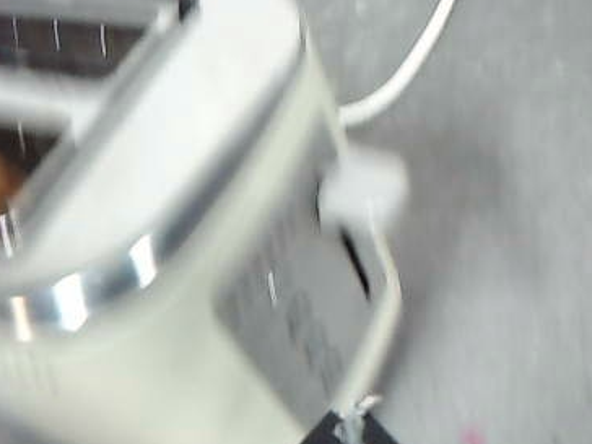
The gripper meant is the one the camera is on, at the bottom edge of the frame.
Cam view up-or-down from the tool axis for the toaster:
Up
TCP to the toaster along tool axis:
0.11 metres
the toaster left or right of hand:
Left
